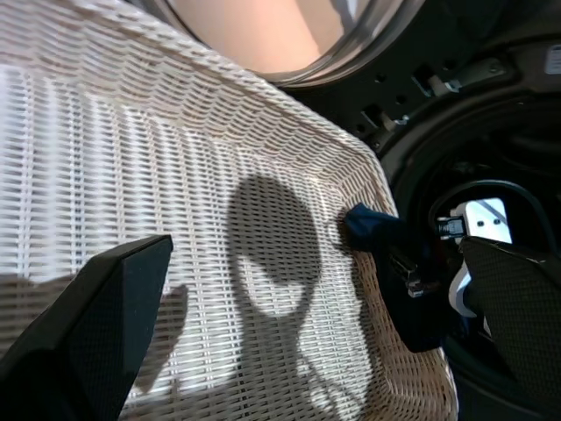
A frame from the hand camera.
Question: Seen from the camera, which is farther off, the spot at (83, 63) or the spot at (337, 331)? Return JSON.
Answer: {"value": "spot at (337, 331)"}

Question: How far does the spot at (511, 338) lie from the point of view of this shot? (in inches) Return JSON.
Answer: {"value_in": 3}

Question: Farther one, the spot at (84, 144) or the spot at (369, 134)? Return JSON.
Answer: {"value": "spot at (369, 134)"}

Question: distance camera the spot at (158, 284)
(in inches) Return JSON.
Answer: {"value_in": 4}

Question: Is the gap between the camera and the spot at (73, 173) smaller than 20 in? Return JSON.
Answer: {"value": true}

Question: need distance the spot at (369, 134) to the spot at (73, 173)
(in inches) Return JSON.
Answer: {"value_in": 13}

